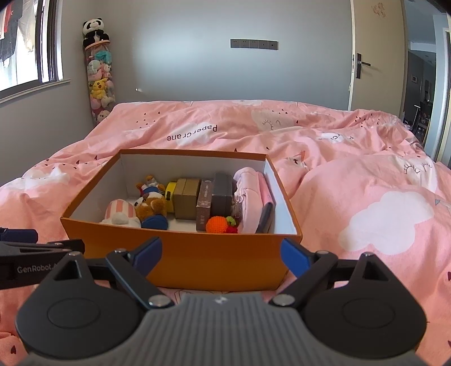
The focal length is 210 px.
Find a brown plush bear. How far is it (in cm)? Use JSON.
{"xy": [152, 206], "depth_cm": 33.6}
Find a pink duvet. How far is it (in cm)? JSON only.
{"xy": [360, 182], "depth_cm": 34.5}
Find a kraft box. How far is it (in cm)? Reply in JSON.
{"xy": [196, 261], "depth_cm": 23.6}
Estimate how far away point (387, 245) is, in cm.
20.8
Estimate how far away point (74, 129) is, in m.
1.56
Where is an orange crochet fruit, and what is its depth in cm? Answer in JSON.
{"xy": [216, 225], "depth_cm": 34.2}
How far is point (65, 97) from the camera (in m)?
1.36
